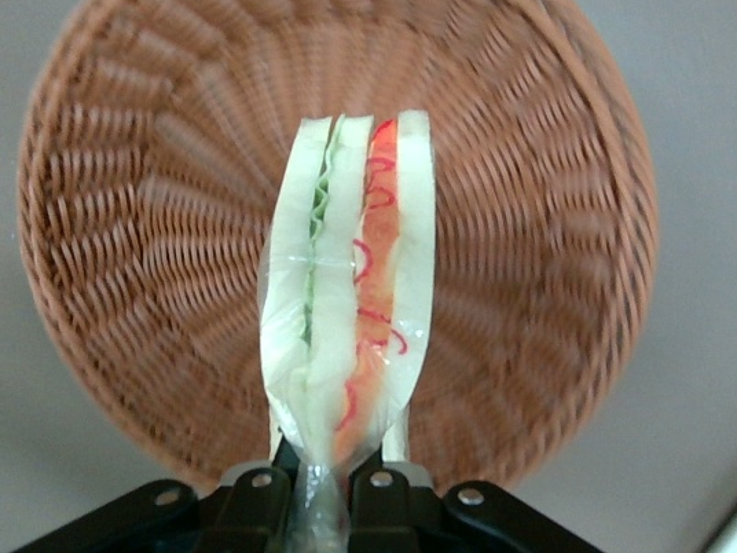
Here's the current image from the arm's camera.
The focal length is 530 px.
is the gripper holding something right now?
Yes, it is
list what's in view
Wrapped sandwich, round wicker basket, black gripper fingers, grey surface
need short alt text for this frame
Gripper holding a wrapped sandwich over a woven basket
When you look at this photo, can you tell me which of the two, the spot at pixel (651, 224) or the spot at pixel (414, 339), is positioned farther away from the camera that took it? Reply in plain English.
The farther one is the spot at pixel (651, 224).
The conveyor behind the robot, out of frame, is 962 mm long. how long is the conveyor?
962 mm
Depth-wise, which is further back, the basket at (539, 246) or the spot at pixel (426, 262)? Reply in plain English.
The basket at (539, 246), it's more distant.
How much distance lies between the basket at (539, 246) and the sandwich at (348, 303), point to point? Reply in plain English.
About 152 millimetres.
i need the depth for the sandwich at (348, 303)
Reply in plain English.
I'd estimate 154 millimetres.
